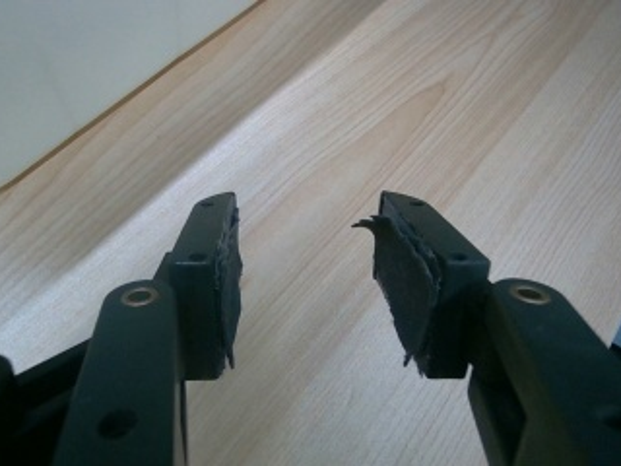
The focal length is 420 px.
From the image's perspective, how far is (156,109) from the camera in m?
0.178

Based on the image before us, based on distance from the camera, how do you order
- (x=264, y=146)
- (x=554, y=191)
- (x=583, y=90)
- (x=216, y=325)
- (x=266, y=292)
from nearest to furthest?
(x=216, y=325)
(x=266, y=292)
(x=264, y=146)
(x=554, y=191)
(x=583, y=90)

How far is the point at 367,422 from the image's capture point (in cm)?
14.7

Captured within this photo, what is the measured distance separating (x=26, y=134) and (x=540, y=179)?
21.6 cm

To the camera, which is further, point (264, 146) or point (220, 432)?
point (264, 146)

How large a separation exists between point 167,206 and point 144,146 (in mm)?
30

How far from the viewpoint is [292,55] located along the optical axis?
0.205 metres

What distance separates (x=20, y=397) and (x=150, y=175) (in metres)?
0.119

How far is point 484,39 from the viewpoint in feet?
0.770

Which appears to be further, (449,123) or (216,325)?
(449,123)

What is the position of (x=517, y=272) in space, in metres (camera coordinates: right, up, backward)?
(0.086, -0.017, -0.183)

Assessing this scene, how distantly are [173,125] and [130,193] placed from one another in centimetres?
3.6

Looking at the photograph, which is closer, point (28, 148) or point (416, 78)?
point (28, 148)

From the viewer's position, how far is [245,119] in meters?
0.185

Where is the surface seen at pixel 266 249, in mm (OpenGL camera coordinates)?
(-17, -6, -164)

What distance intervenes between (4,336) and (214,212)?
0.100 m

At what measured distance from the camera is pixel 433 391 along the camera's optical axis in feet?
0.512

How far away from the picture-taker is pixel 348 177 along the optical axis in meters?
0.184

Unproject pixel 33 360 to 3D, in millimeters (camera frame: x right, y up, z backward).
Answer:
(-92, -42, -133)

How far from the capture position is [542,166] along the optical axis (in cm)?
20.7

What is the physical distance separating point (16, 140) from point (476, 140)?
19.3cm

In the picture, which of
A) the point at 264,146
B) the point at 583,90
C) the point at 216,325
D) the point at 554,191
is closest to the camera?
the point at 216,325

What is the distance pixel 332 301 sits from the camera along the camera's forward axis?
161 millimetres
